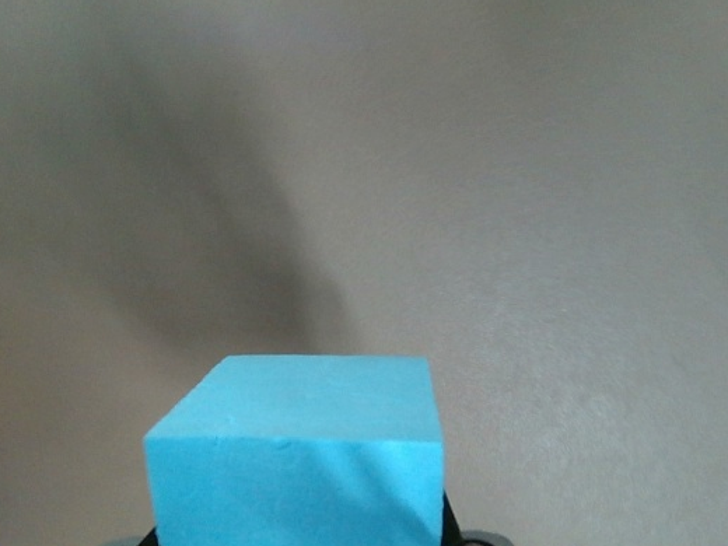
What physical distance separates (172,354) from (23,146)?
119mm

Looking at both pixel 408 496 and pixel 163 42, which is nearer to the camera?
pixel 408 496

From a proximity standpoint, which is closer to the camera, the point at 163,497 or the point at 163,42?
the point at 163,497

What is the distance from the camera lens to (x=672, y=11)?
247 millimetres

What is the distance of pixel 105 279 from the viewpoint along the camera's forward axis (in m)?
0.253

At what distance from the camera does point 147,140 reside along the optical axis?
0.817 feet

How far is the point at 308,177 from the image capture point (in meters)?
0.251

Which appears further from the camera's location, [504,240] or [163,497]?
[504,240]

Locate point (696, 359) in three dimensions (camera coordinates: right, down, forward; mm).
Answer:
(158, 41, 257)

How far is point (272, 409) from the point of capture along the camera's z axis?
0.123m

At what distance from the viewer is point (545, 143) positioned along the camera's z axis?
0.250 m

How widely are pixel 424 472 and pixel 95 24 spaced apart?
24.6 centimetres

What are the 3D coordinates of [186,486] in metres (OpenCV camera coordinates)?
(-0.036, 0.044, 0.108)

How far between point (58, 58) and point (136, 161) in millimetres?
58

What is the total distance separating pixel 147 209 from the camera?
0.251 metres

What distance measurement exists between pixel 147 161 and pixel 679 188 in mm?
245

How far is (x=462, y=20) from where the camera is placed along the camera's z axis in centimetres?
24.7

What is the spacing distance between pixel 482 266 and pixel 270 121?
0.386ft

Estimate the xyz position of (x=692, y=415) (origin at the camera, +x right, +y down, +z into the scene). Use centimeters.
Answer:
(15.8, 6.8, 25.9)

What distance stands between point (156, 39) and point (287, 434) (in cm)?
21.1

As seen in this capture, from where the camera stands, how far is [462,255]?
9.97 inches
